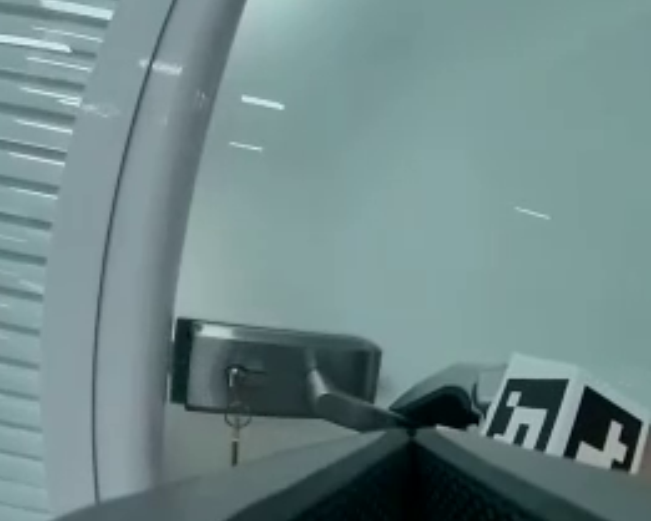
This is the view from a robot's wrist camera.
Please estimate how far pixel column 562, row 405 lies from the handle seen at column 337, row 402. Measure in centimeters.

16.0 centimeters

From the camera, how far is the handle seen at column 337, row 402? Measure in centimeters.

26.6 centimeters

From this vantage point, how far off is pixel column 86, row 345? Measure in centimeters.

19.3 centimeters

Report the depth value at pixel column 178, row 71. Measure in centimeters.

19.6 centimeters

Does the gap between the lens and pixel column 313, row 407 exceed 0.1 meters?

yep

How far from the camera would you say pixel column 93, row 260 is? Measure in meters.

0.191 meters

